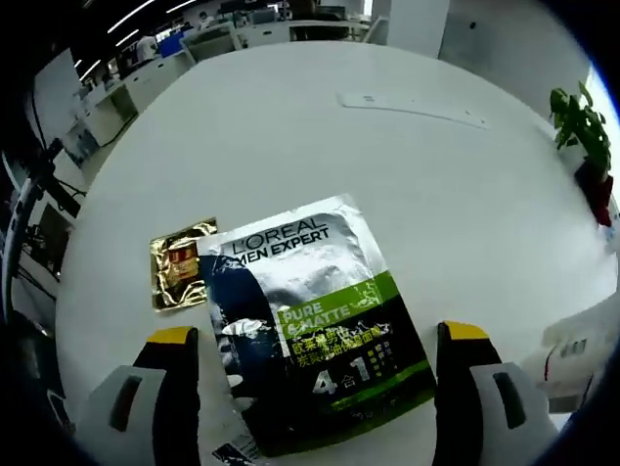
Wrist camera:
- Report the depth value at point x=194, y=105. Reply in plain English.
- That's 270 millimetres.
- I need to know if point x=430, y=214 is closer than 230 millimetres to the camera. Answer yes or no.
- Yes
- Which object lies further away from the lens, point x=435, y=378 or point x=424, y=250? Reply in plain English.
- Point x=424, y=250 is deeper.
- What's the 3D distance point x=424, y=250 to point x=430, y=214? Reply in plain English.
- I get 34 millimetres.
